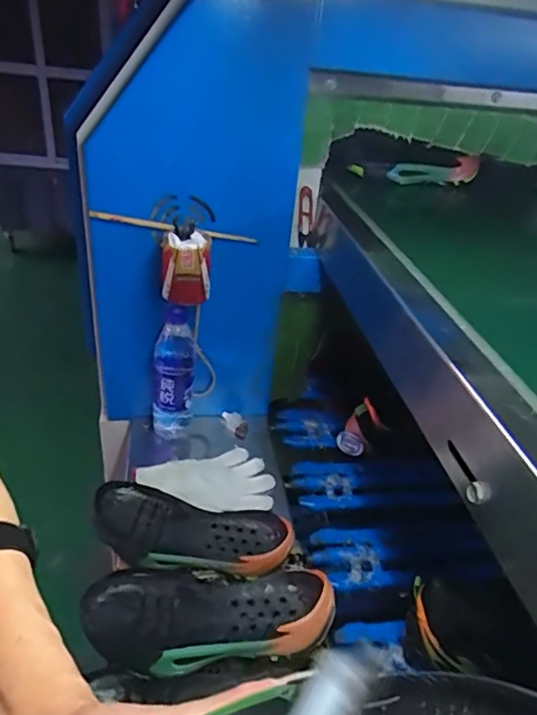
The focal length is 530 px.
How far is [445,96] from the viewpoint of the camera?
28.67 inches

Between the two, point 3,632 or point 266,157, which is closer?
point 3,632

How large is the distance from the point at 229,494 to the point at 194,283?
308 mm

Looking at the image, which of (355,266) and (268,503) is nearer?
(355,266)

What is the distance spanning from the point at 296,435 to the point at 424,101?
56.5cm

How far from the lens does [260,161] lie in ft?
2.531

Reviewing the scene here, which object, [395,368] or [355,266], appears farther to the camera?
[355,266]

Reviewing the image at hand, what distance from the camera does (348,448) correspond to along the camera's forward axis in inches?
36.29

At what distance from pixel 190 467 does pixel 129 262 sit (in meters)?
0.317

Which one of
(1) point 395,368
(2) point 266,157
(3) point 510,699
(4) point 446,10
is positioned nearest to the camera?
(3) point 510,699

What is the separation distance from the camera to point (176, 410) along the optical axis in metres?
0.841

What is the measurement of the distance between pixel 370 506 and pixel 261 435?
0.220m

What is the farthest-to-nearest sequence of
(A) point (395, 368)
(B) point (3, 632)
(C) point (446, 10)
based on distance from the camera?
(C) point (446, 10)
(A) point (395, 368)
(B) point (3, 632)

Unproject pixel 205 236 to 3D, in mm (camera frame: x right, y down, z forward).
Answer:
(-86, -167, 735)

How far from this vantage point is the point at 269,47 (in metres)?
0.667

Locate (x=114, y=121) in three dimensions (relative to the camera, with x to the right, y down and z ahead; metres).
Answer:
(-0.247, -0.379, 0.856)

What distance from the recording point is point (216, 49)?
2.331 feet

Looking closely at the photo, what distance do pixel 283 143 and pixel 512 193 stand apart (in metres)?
0.447

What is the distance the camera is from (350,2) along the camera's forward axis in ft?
1.986

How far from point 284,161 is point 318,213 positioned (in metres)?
0.094

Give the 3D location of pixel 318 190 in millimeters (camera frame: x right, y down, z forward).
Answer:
(74, -245, 783)

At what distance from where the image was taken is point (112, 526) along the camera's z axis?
2.162ft

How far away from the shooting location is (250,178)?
796 millimetres
